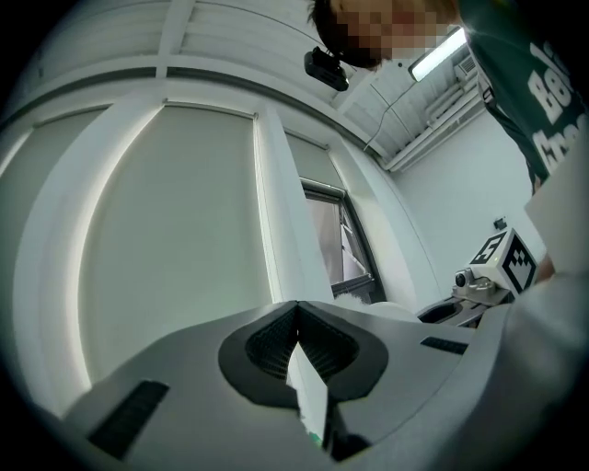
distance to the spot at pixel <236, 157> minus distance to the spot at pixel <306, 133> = -542 millimetres
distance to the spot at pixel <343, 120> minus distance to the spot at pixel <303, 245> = 830 millimetres
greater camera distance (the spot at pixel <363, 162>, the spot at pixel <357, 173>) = the spot at pixel <363, 162>
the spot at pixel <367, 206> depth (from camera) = 1058 millimetres
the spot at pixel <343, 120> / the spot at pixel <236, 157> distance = 1321 millimetres
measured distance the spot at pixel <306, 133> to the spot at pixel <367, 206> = 960 millimetres
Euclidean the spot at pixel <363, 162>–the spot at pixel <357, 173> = 329 millimetres
